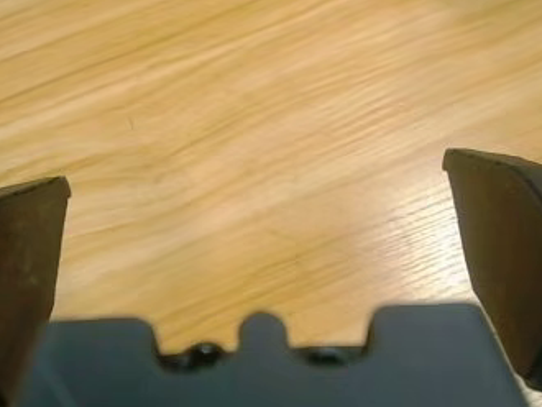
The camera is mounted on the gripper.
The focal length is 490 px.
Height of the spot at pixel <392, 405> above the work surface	21.1 cm
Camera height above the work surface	25.9 cm
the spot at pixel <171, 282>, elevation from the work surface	0.0 cm
